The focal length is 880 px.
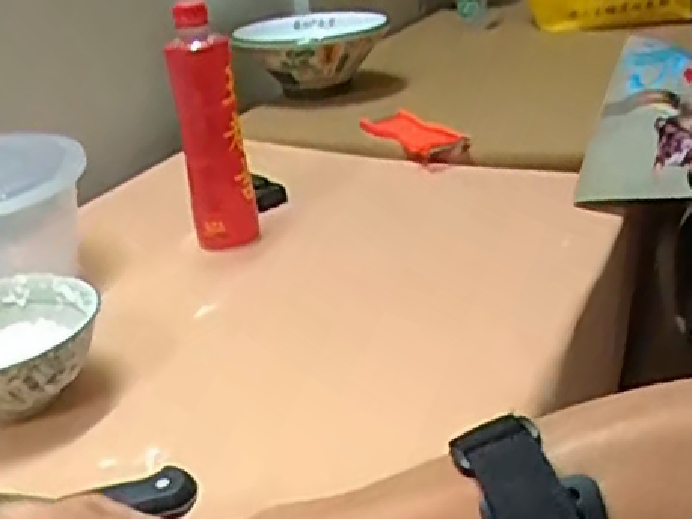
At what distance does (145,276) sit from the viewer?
39.40 inches

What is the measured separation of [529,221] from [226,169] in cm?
30.1

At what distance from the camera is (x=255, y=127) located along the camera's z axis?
114.7 cm

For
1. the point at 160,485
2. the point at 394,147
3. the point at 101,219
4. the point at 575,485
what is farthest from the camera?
the point at 394,147

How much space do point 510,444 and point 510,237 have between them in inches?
24.98

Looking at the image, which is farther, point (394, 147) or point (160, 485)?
point (394, 147)

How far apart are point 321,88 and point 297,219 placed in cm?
43.9

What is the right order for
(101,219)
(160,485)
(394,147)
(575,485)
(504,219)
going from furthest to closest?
(394,147) > (101,219) > (504,219) > (160,485) > (575,485)

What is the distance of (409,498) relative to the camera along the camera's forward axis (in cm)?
26.5

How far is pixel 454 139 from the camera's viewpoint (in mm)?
1005

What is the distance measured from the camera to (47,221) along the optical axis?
2.778 ft

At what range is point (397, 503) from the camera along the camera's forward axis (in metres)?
0.265

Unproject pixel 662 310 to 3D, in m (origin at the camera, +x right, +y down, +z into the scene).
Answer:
(0.337, 0.054, 0.923)

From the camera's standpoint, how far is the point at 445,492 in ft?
0.864

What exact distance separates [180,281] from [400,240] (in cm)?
25.1

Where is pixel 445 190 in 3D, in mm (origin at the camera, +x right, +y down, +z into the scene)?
(105, -72, 922)

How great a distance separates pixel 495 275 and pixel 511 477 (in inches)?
26.56

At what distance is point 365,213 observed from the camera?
0.974 m

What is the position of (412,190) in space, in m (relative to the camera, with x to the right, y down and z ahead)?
(0.071, -0.074, 0.942)

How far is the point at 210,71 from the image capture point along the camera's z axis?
2.665ft

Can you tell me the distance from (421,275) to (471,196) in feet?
0.380

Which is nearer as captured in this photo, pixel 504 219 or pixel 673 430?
pixel 673 430

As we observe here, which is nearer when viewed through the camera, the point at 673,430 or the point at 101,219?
the point at 673,430
